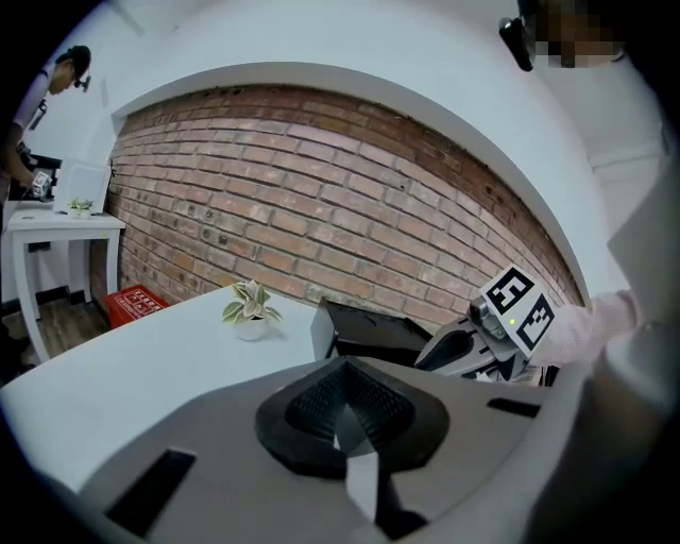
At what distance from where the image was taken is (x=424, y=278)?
1.569 ft

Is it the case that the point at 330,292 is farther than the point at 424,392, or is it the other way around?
the point at 330,292

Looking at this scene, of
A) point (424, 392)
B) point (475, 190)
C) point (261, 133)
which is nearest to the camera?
point (424, 392)

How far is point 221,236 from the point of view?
0.431 metres

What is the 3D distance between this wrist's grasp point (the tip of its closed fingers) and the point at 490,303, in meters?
0.193

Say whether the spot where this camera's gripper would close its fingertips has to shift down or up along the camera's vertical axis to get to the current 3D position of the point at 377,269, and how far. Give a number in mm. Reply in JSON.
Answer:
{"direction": "up", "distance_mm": 66}

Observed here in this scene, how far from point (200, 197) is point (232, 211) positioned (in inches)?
6.18

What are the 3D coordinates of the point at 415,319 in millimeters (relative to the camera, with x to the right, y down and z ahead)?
(246, 152, 495)

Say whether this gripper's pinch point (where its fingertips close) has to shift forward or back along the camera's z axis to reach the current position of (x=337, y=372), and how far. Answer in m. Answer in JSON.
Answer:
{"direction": "back", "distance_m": 0.018}

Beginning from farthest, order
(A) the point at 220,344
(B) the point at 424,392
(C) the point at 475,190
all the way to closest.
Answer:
(C) the point at 475,190
(A) the point at 220,344
(B) the point at 424,392

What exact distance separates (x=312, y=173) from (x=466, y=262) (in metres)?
0.587

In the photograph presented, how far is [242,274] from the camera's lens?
0.450m

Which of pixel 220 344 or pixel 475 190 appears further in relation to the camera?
pixel 475 190

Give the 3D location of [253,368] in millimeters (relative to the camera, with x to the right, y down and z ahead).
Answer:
(-121, 130, 185)

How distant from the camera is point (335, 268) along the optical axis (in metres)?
0.461

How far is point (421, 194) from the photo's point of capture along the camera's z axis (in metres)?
0.444

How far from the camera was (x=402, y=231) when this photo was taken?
0.456m

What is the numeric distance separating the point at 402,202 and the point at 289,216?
1.107ft

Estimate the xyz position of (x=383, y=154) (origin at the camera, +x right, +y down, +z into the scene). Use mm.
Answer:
(127, -370, 422)

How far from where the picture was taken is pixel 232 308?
7.95 inches

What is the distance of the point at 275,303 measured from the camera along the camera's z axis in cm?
40.6

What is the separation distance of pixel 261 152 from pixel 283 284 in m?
0.426

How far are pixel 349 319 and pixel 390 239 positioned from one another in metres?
0.281

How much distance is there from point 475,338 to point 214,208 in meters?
0.708

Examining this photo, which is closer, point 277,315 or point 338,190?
point 277,315

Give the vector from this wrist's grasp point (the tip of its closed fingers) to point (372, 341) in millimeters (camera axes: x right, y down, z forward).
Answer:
(39, 53, 126)

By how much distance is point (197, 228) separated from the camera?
0.421 metres
